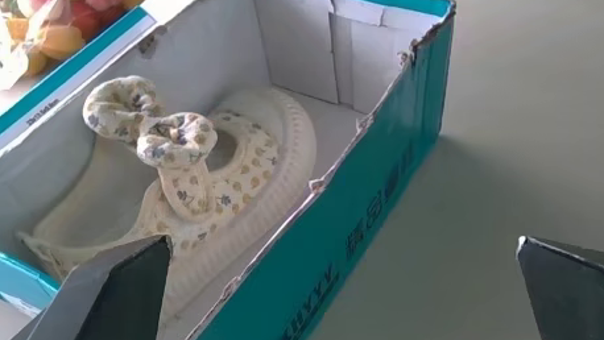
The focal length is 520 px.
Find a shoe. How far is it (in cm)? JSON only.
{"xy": [234, 168], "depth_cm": 26.6}
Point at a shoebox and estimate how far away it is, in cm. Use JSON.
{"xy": [358, 49], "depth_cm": 29.5}
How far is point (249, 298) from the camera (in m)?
0.180
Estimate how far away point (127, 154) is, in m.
0.256
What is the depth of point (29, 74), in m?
0.396
